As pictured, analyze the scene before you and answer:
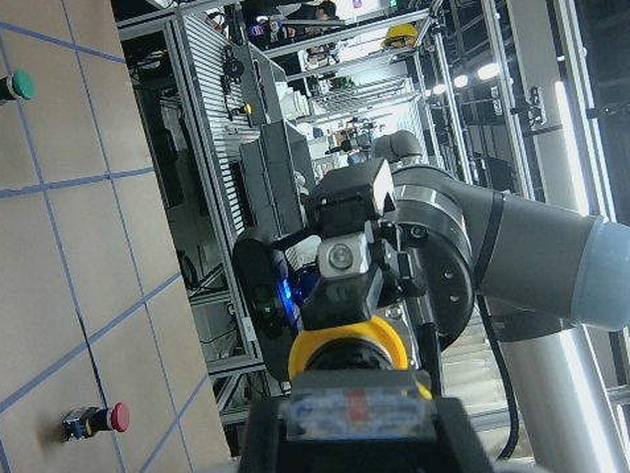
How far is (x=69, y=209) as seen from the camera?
94.6 centimetres

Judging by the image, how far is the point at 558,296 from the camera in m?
0.411

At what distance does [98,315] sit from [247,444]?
0.902 m

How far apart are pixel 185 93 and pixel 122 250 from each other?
97.0cm

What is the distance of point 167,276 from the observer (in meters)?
1.295

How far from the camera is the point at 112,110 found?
3.924 ft

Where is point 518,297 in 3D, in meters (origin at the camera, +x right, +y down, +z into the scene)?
(0.138, 0.042, 0.421)

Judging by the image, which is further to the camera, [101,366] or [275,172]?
[275,172]

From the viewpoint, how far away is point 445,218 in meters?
0.322

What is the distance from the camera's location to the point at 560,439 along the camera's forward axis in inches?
20.53

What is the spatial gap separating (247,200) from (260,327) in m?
1.895

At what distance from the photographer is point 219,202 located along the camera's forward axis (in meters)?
1.992

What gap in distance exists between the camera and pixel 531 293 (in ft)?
1.363

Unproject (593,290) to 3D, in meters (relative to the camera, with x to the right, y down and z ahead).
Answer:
(0.182, 0.035, 0.404)

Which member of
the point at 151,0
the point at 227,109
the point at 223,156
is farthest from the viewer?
the point at 227,109

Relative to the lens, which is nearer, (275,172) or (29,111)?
(29,111)

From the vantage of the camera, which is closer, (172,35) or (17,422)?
(17,422)

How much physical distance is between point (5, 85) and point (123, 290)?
1.449ft

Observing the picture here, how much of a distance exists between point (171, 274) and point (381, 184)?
1.143 meters

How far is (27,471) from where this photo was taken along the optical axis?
727mm

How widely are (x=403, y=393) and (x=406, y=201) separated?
8.10 inches

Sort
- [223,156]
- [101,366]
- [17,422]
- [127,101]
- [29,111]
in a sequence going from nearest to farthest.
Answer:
[17,422] < [29,111] < [101,366] < [127,101] < [223,156]

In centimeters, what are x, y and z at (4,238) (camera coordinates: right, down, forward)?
(-39.4, 0.2, 77.3)
